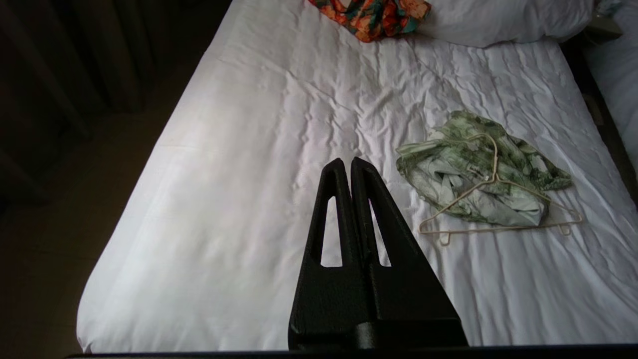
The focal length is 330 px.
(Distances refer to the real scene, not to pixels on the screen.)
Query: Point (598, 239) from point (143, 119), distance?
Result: 154.4 cm
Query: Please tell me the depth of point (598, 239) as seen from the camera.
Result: 71.8 cm
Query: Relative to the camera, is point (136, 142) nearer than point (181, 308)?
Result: No
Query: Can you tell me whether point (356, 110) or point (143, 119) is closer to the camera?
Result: Point (356, 110)
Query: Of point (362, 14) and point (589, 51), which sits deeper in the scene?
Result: Point (589, 51)
